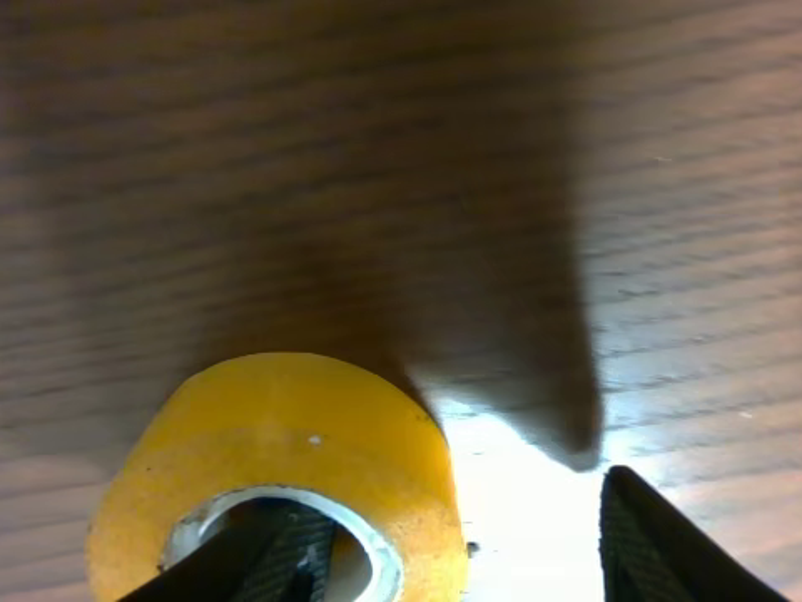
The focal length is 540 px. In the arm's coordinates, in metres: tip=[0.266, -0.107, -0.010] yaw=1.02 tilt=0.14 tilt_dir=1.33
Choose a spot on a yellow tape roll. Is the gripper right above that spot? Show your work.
Yellow tape roll: pixel (288, 420)
Spot straight below the gripper: (456, 494)
Error right in the image ≈ -0.024 m
Error up in the image ≈ 0.025 m
Image right, in the arm's axes = (cos(yaw), sin(yaw)) = (cos(1.02), sin(1.02)) = (0.523, 0.852)
Image up, in the arm's axes = (-sin(yaw), cos(yaw)) = (-0.852, 0.523)
Move = error right × image right + error up × image up = -0.024 × (0.523, 0.852) + 0.025 × (-0.852, 0.523) = (-0.034, -0.007) m
Goal = tip + move = (0.266, -0.107) + (-0.034, -0.007) = (0.232, -0.114) m
Distance to move = √((-0.034)² + (-0.007)²) = 0.035 m
Lined up (within 0.02 m)? 0.035 ≥ 0.02, so no
